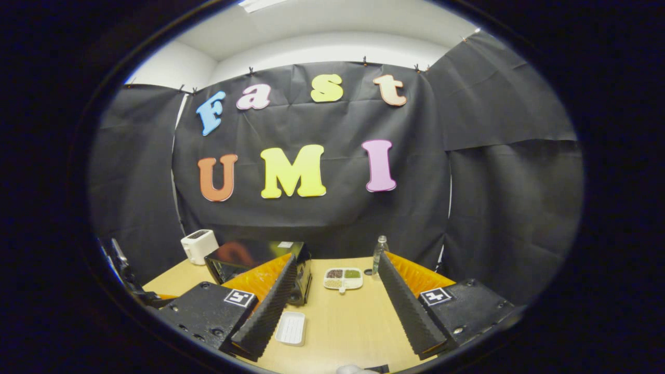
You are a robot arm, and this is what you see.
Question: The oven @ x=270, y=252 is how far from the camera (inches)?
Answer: It's 20.6 in away.

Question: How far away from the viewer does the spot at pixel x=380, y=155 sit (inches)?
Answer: 33.2 in.

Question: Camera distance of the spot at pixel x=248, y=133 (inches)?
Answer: Its depth is about 32.9 in.

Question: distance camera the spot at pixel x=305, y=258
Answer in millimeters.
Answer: I'd estimate 589 mm.

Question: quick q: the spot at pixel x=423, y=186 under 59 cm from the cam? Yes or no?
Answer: No

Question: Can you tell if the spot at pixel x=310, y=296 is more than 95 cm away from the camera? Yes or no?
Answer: No

